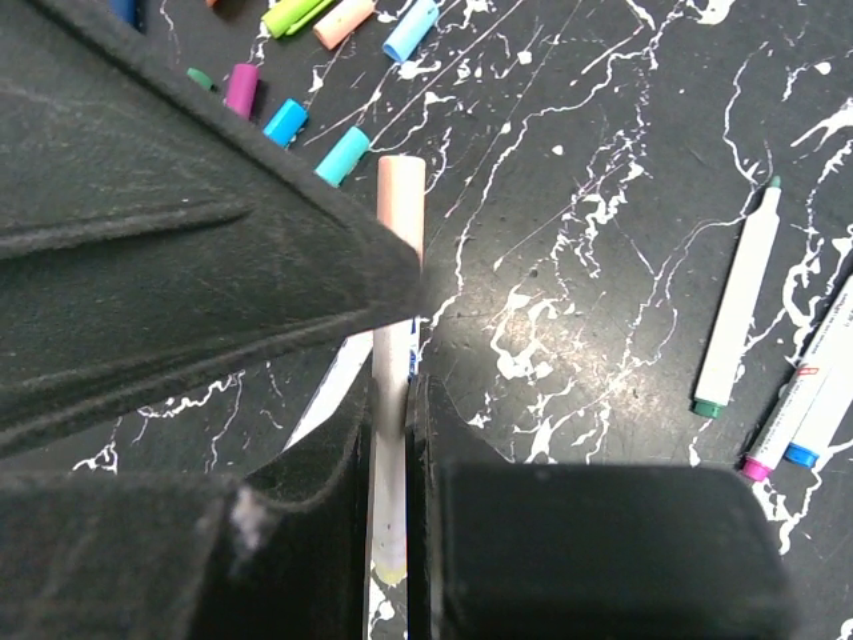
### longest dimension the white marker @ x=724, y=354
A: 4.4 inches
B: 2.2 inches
A

